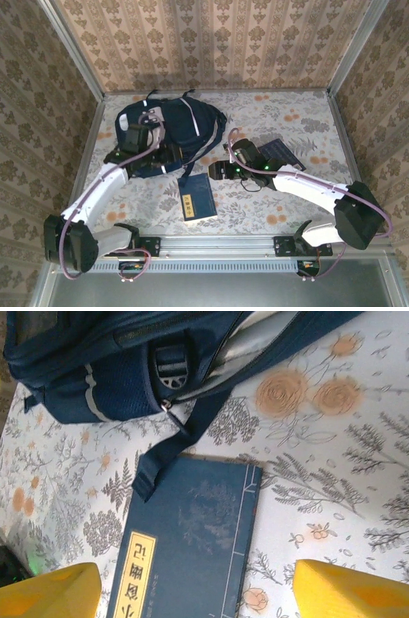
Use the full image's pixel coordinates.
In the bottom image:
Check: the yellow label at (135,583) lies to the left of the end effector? yes
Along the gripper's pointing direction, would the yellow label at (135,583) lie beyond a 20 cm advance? no
